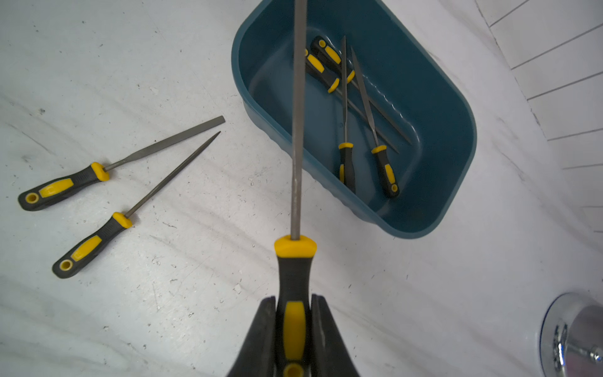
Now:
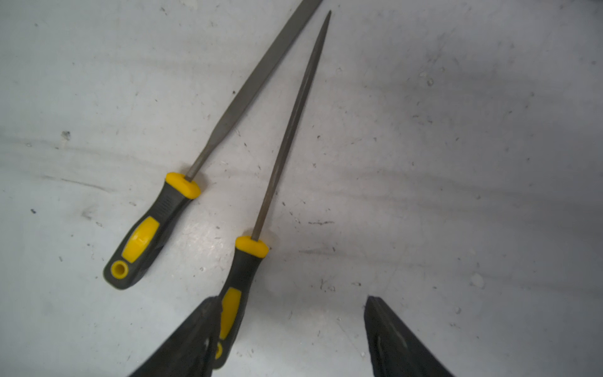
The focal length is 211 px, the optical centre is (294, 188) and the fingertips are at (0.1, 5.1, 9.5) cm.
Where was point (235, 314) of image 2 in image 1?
[90, 250]
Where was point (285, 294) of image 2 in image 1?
[129, 255]
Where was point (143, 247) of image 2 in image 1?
[55, 192]
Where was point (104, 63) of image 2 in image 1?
[89, 90]
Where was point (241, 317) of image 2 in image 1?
[94, 256]
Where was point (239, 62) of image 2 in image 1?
[165, 129]
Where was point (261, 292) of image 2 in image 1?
[115, 248]
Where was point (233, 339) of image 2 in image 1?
[82, 266]
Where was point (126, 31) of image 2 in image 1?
[112, 83]
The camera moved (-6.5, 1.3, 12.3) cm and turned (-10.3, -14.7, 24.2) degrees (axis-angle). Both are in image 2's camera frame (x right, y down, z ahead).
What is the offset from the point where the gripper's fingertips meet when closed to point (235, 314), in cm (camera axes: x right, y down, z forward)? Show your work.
Same point in image 1: (90, 250)
Lens distortion: small
Corrected for the turn = (90, 250) rotated by (10.3, 14.7, -24.2) degrees = (207, 256)
Parallax in y = 256 - 314 = -58 px
Pixels from centre = 256 - 188 = 68 px
Depth = (focal length · move down - pixels from centre · move ahead) / parallax = (211 · 1.3 - 68 · 12.3) / (-58) = (274.3 - 836.4) / (-58) = -562.1 / (-58) = 9.7 cm
Right of the camera ≈ -2.7 cm
Down from the camera ≈ 5.4 cm
Offset = (right, down, depth) - fingertips = (-2.7, 5.4, 9.7) - (0.1, 5.1, 9.5) = (-2.8, 0.3, 0.2) cm
Is that point where the fingertips would close? maybe
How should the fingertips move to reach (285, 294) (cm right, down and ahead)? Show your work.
Same point in image 1: (129, 255)
Lens distortion: small
Corrected for the turn = (129, 255) rotated by (10.3, 14.7, -24.2) degrees = (234, 250)
Parallax in x = 234 - 285 = -51 px
Pixels from centre = 234 - 294 = -60 px
Depth = (focal length · move right - pixels from centre · move ahead) / parallax = (211 · (-6.5) - (-60) · 12.3) / (-51) = (-1371.5 - (-738)) / (-51) = -633.5 / (-51) = 12.4 cm
Right of the camera ≈ -0.5 cm
Down from the camera ≈ 5.8 cm
Offset = (right, down, depth) - fingertips = (-0.5, 5.8, 12.4) - (0.1, 5.1, 9.5) = (-0.6, 0.7, 2.9) cm
Is that point where the fingertips would close? no
